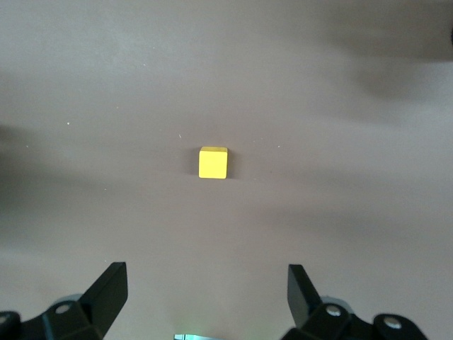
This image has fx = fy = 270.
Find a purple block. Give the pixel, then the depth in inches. The camera can't see the purple block from here.
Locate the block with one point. x=212, y=163
